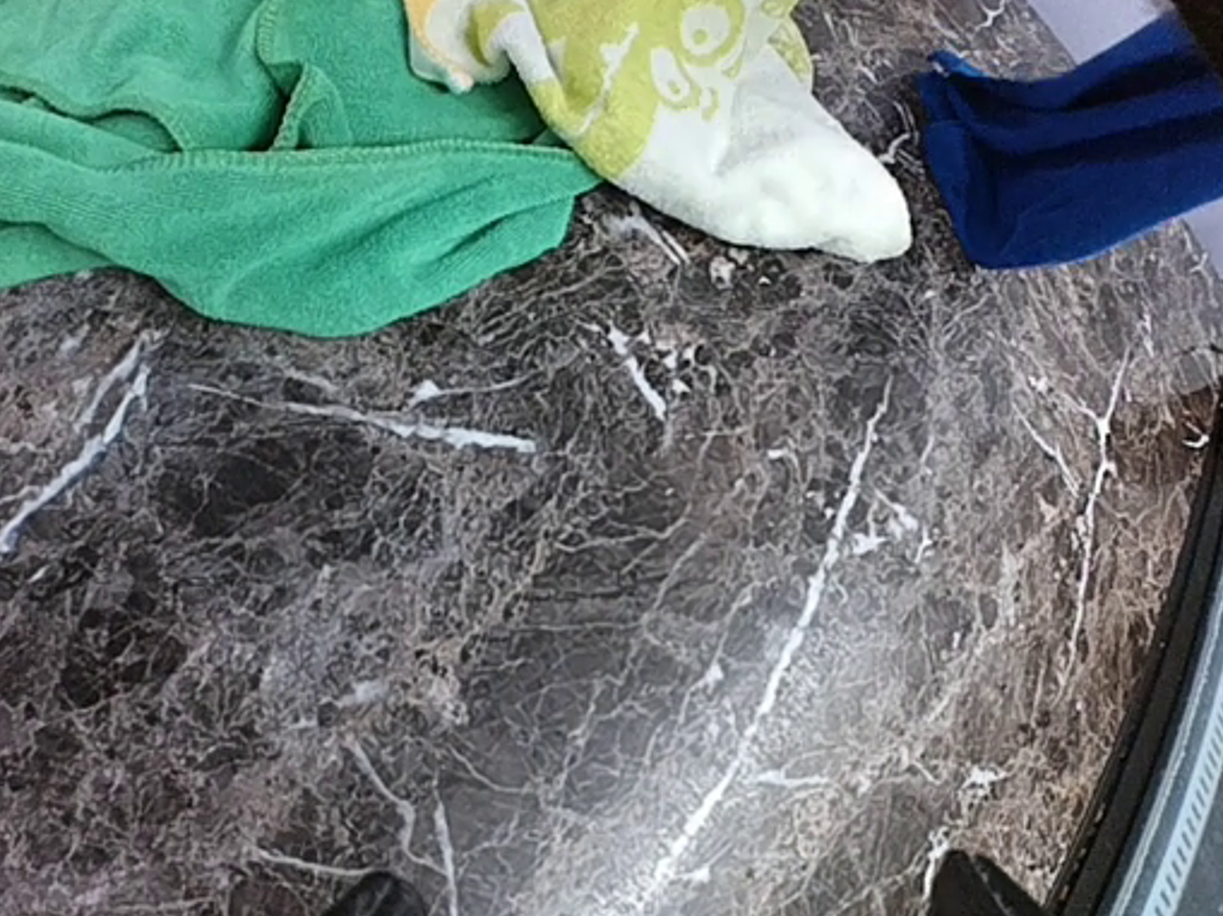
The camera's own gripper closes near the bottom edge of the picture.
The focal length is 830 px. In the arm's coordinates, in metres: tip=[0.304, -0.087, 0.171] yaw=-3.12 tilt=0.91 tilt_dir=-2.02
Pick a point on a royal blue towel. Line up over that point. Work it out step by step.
Royal blue towel: pixel (1053, 169)
Going straight down, the gripper lands at: (414, 825)
Error right in the image ≈ 0.302 m
Error up in the image ≈ 0.321 m
Image right, in the arm's axes = (cos(yaw), sin(yaw)) = (cos(-3.12), sin(-3.12)) = (-1.000, -0.022)
Image up, in the arm's axes = (-sin(yaw), cos(yaw)) = (0.022, -1.000)
Move = error right × image right + error up × image up = 0.302 × (-1.000, -0.022) + 0.321 × (0.022, -1.000) = (-0.295, -0.328) m
Target = tip + move = (0.304, -0.087) + (-0.295, -0.328) = (0.009, -0.415) m
Length of the move = √((-0.295)² + (-0.328)²) = 0.441 m
Lined up to begin with (within 0.02 m)? 0.441 ≥ 0.02, so no
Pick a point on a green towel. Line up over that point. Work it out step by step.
Green towel: pixel (188, 104)
Going straight down, the gripper lands at: (414, 825)
Error right in the image ≈ -0.103 m
Error up in the image ≈ 0.194 m
Image right, in the arm's axes = (cos(yaw), sin(yaw)) = (cos(-3.12), sin(-3.12)) = (-1.000, -0.022)
Image up, in the arm's axes = (-sin(yaw), cos(yaw)) = (0.022, -1.000)
Move = error right × image right + error up × image up = -0.103 × (-1.000, -0.022) + 0.194 × (0.022, -1.000) = (0.107, -0.192) m
Target = tip + move = (0.304, -0.087) + (0.107, -0.192) = (0.411, -0.279) m
Length of the move = √(0.107² + (-0.192)²) = 0.220 m
Lined up to begin with (within 0.02 m)? 0.220 ≥ 0.02, so no
